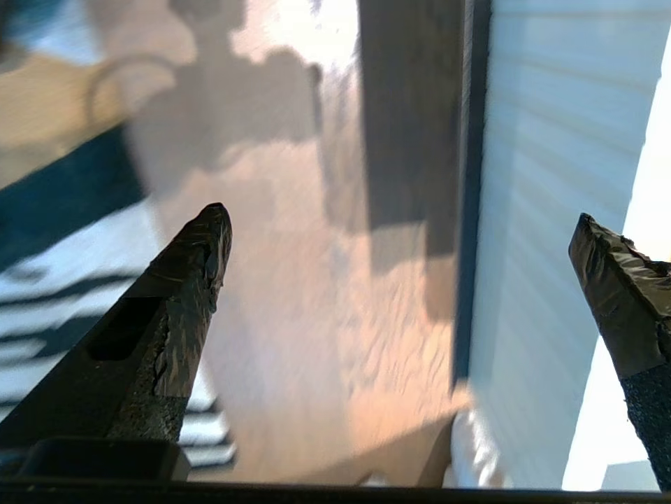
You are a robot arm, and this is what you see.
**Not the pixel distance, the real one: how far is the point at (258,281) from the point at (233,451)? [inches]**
13.2 inches

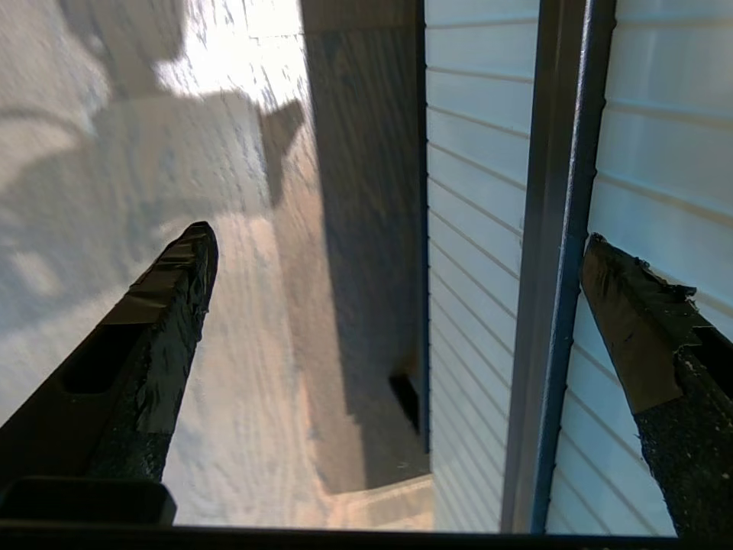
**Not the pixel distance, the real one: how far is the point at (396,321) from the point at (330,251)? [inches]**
4.2 inches

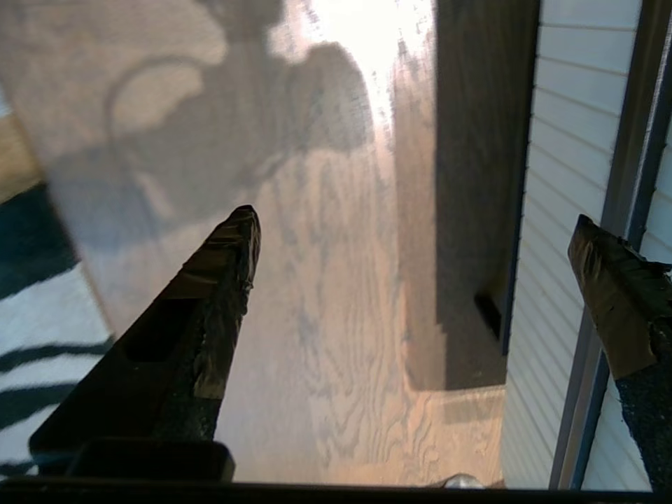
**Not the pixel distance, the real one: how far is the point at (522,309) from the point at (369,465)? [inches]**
16.4 inches

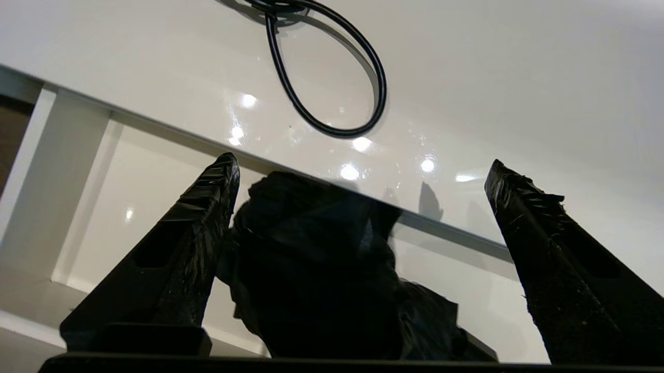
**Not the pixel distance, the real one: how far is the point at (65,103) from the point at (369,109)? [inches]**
10.1 inches

